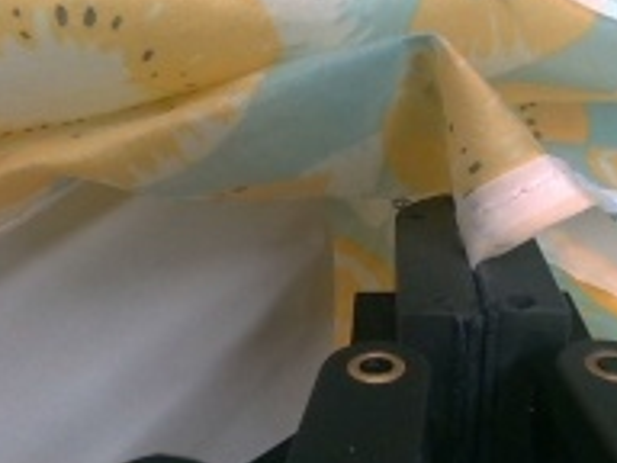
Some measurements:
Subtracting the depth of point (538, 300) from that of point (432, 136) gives 1 inch.
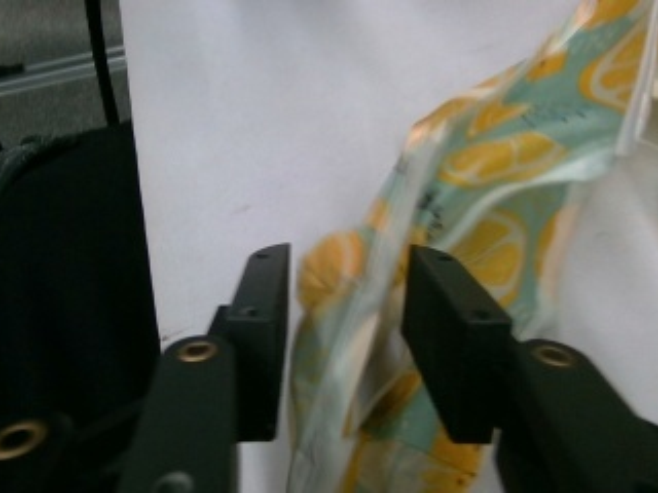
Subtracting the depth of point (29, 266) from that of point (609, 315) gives -3 inches.
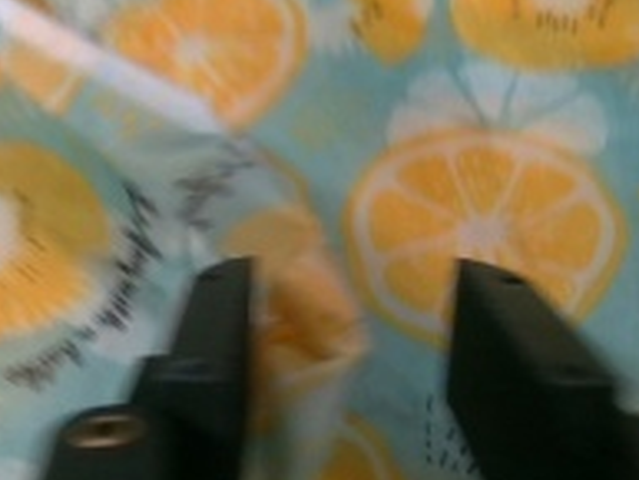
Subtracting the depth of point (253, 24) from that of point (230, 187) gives -2 inches.
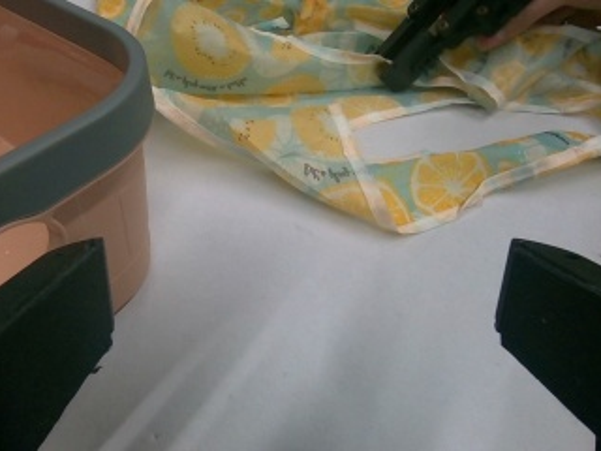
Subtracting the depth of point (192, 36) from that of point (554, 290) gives -6 inches.
